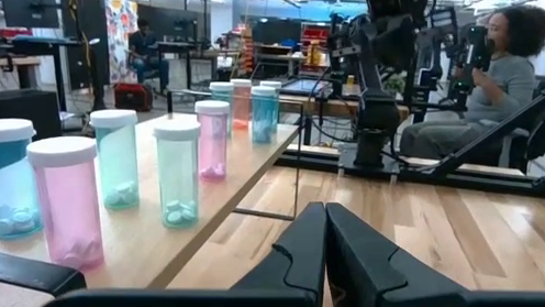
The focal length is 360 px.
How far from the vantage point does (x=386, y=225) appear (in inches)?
21.14

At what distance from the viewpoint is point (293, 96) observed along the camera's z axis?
1861 mm

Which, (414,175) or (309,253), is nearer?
(309,253)

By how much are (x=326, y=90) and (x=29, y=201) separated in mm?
1743

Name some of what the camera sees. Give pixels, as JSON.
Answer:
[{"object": "seated person", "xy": [499, 67]}]

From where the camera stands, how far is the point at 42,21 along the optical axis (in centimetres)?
362.6

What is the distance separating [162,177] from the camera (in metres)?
0.219

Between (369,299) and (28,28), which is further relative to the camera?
(28,28)

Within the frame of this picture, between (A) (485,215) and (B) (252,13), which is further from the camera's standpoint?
(B) (252,13)

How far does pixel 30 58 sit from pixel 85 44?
0.614 m

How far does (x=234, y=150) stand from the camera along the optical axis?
0.380m

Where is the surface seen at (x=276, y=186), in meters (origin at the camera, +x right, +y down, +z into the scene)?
(0.008, 0.062, 0.673)

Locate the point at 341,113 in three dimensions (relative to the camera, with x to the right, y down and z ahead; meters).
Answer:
(0.331, -0.189, 1.692)

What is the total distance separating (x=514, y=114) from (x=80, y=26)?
4.233 metres

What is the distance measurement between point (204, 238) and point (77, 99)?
4377 millimetres

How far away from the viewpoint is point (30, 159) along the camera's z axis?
0.516 feet

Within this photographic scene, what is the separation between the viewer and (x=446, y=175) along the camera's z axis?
708 mm

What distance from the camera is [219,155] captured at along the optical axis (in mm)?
301
